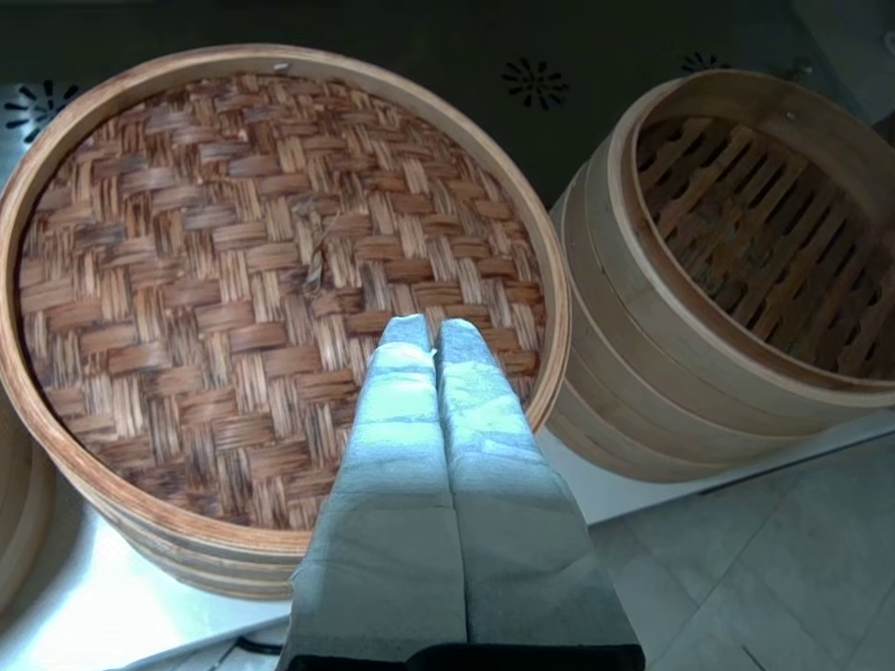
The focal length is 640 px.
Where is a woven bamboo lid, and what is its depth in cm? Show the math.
Position in the image: (259, 202)
Edges: (22, 412), (506, 157)
Span in the image = √((506 - 22)² + (412 - 157)²) = 547 px
Actual span ≈ 26.4 cm
Distance from the camera = focal length × actual span / span in the image = 640 × 26.4 / 547 = 30.9 cm
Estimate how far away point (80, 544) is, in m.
0.391
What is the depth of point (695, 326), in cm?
38.2
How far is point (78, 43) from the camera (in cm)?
58.9
